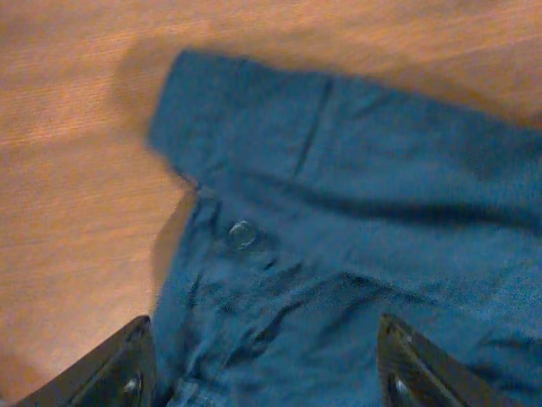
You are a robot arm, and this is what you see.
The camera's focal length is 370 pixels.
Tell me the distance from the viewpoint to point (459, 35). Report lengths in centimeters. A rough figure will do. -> 28 cm
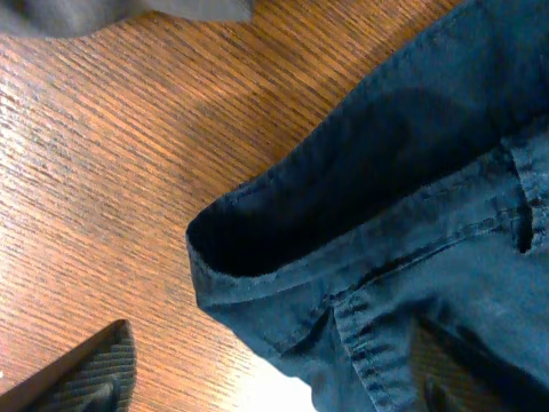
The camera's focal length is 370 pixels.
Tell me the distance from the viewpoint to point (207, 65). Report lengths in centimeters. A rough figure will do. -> 9 cm
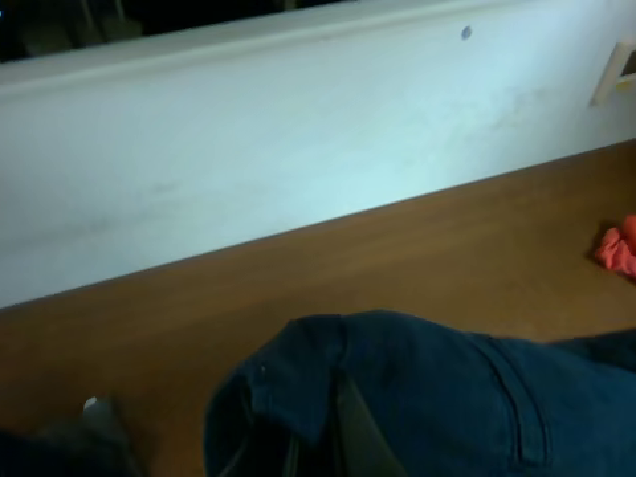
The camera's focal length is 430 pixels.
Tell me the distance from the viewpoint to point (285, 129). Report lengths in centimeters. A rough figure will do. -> 69 cm
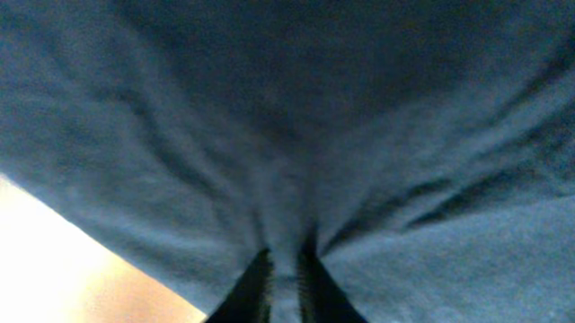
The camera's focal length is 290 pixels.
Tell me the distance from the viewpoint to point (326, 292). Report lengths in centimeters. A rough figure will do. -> 7 cm
